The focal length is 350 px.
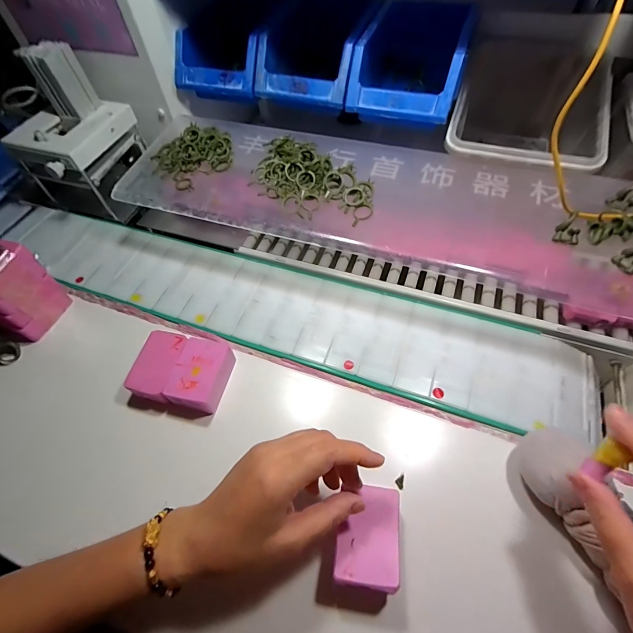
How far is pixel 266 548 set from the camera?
220mm

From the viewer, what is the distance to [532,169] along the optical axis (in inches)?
15.07

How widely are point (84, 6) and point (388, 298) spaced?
536 millimetres

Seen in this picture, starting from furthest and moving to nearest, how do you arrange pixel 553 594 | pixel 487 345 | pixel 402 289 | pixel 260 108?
pixel 260 108 > pixel 402 289 > pixel 487 345 > pixel 553 594

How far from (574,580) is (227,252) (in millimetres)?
487

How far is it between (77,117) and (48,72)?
5.8cm

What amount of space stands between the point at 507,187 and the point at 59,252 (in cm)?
58.4

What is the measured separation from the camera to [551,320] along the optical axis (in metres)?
0.404

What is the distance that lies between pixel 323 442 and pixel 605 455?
7.01 inches

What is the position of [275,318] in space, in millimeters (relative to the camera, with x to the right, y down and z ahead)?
(-49, 3, 413)

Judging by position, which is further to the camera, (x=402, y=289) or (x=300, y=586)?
(x=402, y=289)

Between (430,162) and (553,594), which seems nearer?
(553,594)

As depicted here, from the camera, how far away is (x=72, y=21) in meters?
0.460

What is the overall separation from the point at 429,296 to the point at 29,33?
66.4 cm

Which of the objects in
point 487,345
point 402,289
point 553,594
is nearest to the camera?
point 553,594

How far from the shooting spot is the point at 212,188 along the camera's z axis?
406 millimetres

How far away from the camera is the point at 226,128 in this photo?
451 mm

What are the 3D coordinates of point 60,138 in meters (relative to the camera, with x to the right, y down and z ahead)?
(-0.348, -0.241, 0.463)

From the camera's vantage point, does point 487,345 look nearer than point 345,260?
Yes

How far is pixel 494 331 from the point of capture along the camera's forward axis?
387 mm

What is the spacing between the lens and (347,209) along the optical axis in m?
0.370

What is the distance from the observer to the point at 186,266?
469 mm

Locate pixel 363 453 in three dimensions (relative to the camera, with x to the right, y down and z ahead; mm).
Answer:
(33, 98, 246)
